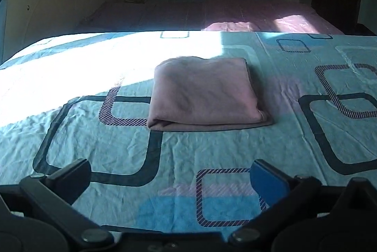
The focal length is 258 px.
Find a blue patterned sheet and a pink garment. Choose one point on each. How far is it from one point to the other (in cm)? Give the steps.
Blue patterned sheet: pixel (74, 143), depth ≈ 50.1 cm
Pink garment: pixel (204, 95), depth ≈ 61.5 cm
Difference across the image ≈ 29.6 cm
Depth difference = 61.5 - 50.1 = 11.4 cm
Total distance = √(difference across the image² + depth difference²) = √(29.6² + 11.4²) = 31.7 cm
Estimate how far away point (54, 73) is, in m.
0.74
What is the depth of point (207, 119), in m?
0.54
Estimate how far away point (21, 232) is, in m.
0.05
